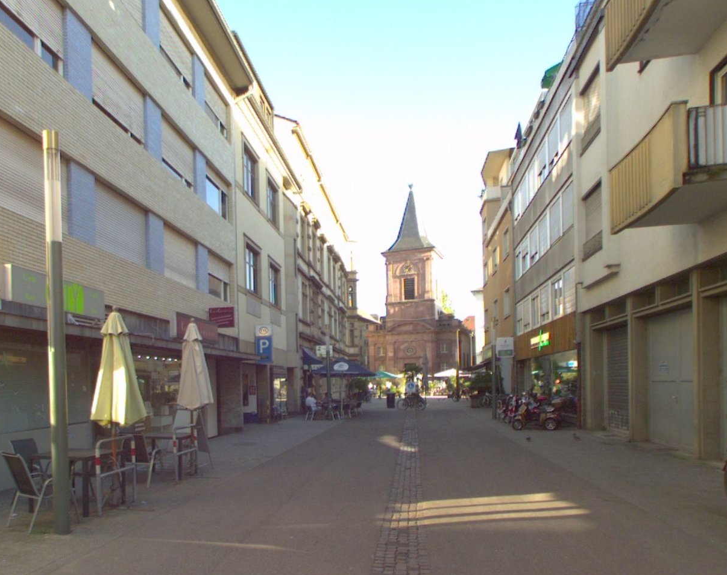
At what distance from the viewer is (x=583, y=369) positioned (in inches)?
781

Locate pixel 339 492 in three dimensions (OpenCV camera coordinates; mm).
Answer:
(-368, 2997, 8417)

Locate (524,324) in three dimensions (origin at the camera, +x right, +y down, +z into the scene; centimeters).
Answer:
(747, 192, 2988)

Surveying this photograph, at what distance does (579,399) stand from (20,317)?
56.1ft

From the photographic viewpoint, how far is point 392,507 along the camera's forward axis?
7.60m

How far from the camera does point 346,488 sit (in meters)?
8.77

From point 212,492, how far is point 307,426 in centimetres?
1467

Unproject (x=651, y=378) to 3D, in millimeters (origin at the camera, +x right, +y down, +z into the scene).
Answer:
(6982, 2340, 15772)

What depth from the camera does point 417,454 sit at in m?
14.0

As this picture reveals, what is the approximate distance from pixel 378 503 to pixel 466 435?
38.1ft

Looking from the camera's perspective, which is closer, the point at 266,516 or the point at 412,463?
the point at 266,516

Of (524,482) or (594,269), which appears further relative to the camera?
(594,269)

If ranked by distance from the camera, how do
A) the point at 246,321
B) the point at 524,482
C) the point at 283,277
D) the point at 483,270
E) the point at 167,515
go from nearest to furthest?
1. the point at 167,515
2. the point at 524,482
3. the point at 246,321
4. the point at 283,277
5. the point at 483,270

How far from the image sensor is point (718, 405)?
40.0 ft

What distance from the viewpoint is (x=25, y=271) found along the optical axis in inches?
304

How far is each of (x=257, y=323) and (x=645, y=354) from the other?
13.7 meters

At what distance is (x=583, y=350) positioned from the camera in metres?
19.9

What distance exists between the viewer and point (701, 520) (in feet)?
22.5

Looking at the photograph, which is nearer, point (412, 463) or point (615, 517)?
point (615, 517)

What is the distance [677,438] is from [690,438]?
2.25ft

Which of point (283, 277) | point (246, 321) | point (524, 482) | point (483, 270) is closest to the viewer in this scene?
point (524, 482)

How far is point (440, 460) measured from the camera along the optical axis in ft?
41.5

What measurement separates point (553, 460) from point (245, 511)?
7787 mm
